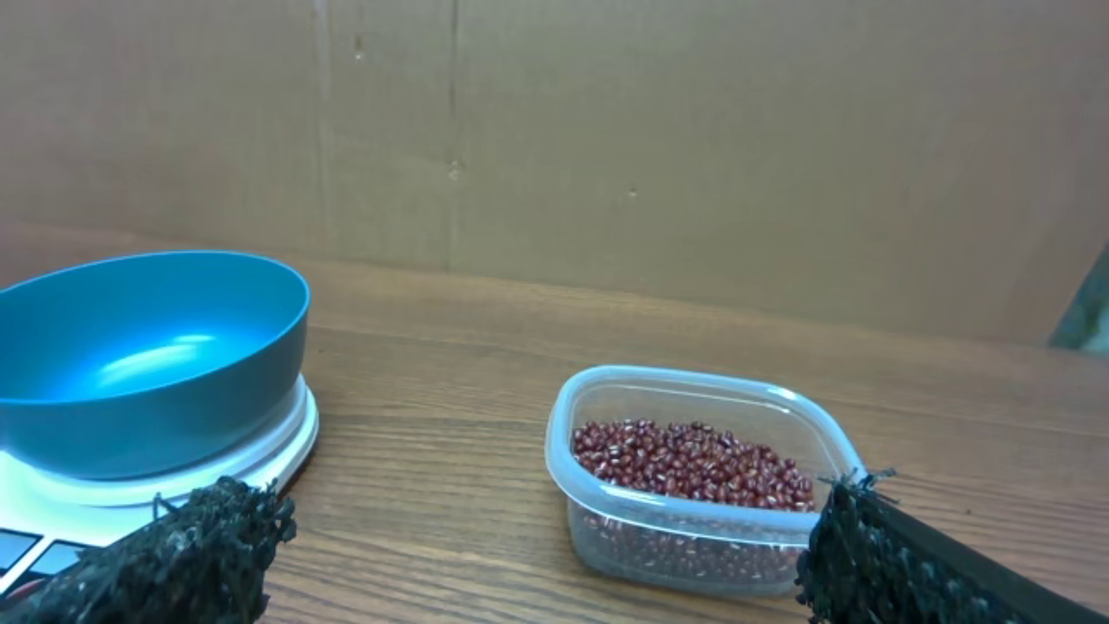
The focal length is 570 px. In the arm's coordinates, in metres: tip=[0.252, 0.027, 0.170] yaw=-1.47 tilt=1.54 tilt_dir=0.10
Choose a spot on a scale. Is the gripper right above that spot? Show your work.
Scale: at (66, 513)
Spot straight below the gripper: below the picture
Error right in the picture ≈ -0.223 m
Error up in the picture ≈ 0.127 m
Picture right, in the arm's axes = (cos(yaw), sin(yaw)) = (cos(-1.47), sin(-1.47)) = (0.101, -0.995)
Picture up, in the arm's axes = (-sin(yaw), cos(yaw)) = (0.995, 0.101)
Move = error right × picture right + error up × picture up = -0.223 × (0.101, -0.995) + 0.127 × (0.995, 0.101) = (0.104, 0.235) m
Goal = tip + move = (0.252, 0.027) + (0.104, 0.235) = (0.356, 0.262) m
Distance to move = √(0.104² + 0.235²) = 0.257 m
Lined up (within 0.02 m)? 0.257 ≥ 0.02, so no
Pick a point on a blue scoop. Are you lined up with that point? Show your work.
Blue scoop: at (151, 338)
Spot straight below the gripper: below the picture
Error right in the picture ≈ -0.252 m
Error up in the picture ≈ 0.246 m
Picture right, in the arm's axes = (cos(yaw), sin(yaw)) = (cos(-1.47), sin(-1.47)) = (0.101, -0.995)
Picture up, in the arm's axes = (-sin(yaw), cos(yaw)) = (0.995, 0.101)
Move = error right × picture right + error up × picture up = -0.252 × (0.101, -0.995) + 0.246 × (0.995, 0.101) = (0.219, 0.276) m
Goal = tip + move = (0.252, 0.027) + (0.219, 0.276) = (0.471, 0.303) m
Distance to move = √(0.219² + 0.276²) = 0.352 m
Lined up (within 0.02 m)? 0.352 ≥ 0.02, so no
